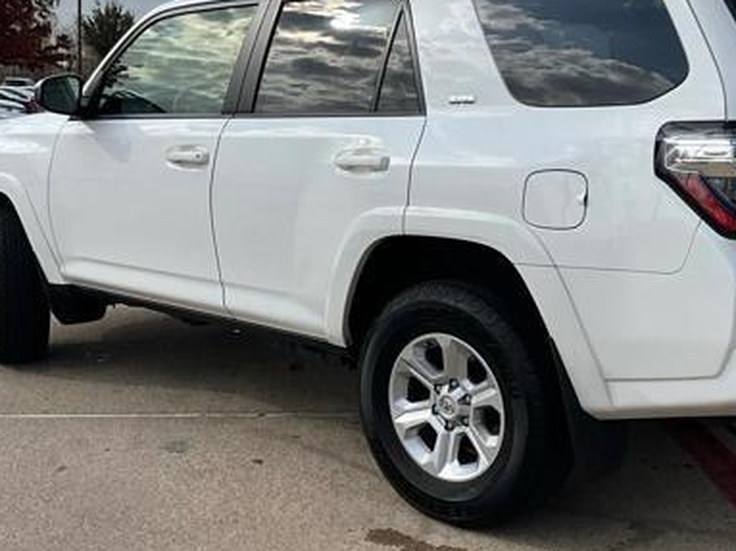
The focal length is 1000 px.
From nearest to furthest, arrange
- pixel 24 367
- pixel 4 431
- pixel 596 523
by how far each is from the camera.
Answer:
pixel 596 523
pixel 4 431
pixel 24 367

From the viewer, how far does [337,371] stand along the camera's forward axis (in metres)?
5.49

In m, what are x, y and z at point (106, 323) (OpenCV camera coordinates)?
(-1.65, 0.30, 6.54)

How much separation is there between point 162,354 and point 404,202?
9.38 feet

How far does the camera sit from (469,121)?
3.26 metres

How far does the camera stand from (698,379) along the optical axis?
9.14ft

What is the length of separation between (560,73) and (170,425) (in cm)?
253

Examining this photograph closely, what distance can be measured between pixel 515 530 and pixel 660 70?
1.65 metres

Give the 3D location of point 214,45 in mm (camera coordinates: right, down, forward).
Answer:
(-656, -990, 4352)

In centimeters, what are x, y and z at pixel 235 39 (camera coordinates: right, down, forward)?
(-55, -99, 425)

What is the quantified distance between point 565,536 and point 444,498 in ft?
1.46

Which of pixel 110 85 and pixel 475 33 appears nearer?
pixel 475 33

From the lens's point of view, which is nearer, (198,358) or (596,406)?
(596,406)

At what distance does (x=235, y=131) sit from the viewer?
4053 mm

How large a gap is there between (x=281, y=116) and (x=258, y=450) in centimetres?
143

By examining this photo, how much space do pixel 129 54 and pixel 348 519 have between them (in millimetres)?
2446

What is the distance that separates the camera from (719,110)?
2.72 meters

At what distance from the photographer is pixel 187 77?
14.5 ft

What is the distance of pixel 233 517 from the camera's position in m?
3.67

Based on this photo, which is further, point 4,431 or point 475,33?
point 4,431

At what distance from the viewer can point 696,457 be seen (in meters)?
4.16

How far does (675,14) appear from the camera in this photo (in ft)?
9.44

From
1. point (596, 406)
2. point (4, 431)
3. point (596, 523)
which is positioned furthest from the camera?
point (4, 431)
